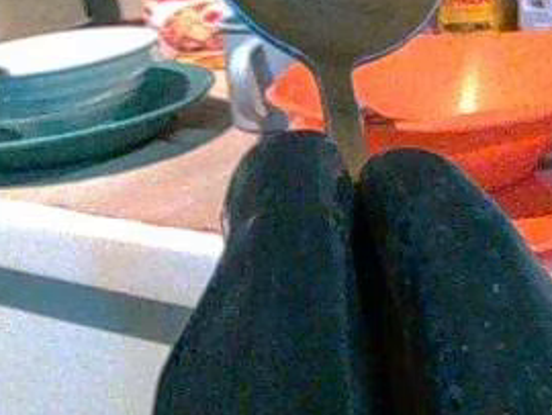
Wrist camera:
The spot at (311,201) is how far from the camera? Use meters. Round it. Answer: 0.08
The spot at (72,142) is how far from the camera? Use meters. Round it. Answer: 0.55
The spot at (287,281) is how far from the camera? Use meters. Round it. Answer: 0.07
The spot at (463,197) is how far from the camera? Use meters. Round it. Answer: 0.08
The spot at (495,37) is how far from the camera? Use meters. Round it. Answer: 0.51
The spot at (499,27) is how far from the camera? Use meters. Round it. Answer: 0.70
